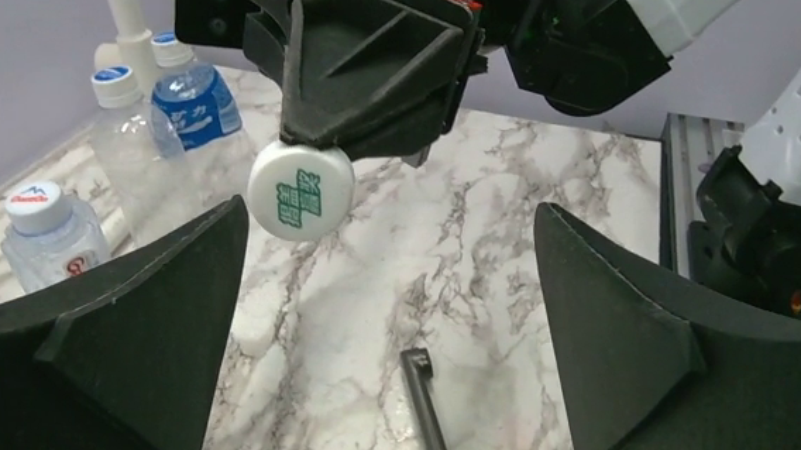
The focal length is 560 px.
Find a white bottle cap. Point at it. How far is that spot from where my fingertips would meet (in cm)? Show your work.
Where the fingertips would meet: pixel (389, 216), depth ≈ 14.9 cm
White bottle cap: pixel (299, 185), depth ≈ 15.5 cm
Ahead = object depth - fingertip depth = 15.5 - 14.9 = 0.6 cm
Right of the fingertips ≈ -2.6 cm
Down from the fingertips ≈ -0.8 cm
Distance = √(ahead² + right² + down²) = √(0.6² + (-2.6)² + (-0.8)²) = 2.8 cm
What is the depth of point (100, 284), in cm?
9.0
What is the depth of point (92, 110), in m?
0.76
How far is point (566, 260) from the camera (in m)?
0.12
